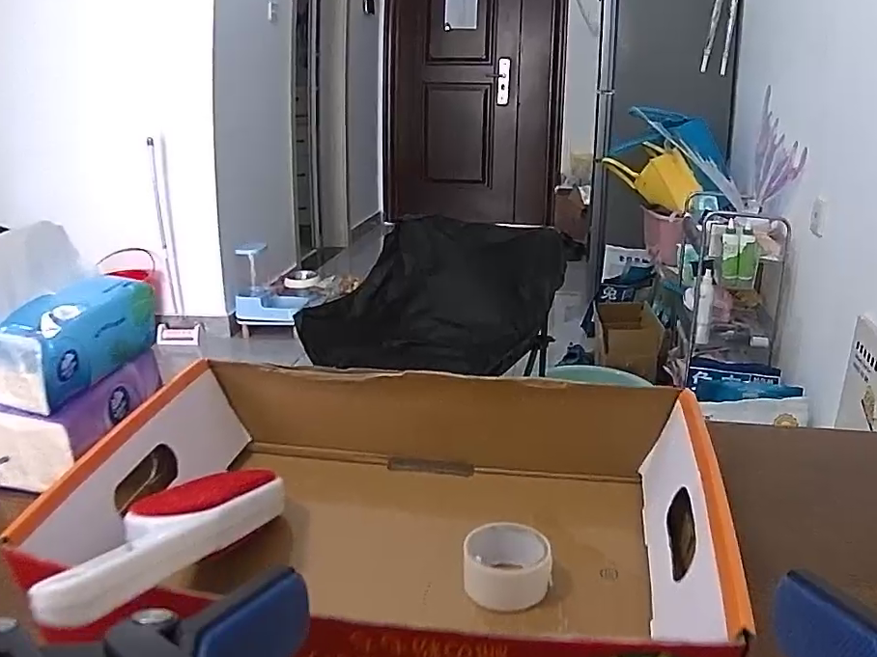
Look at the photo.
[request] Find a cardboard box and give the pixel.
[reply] [446, 414]
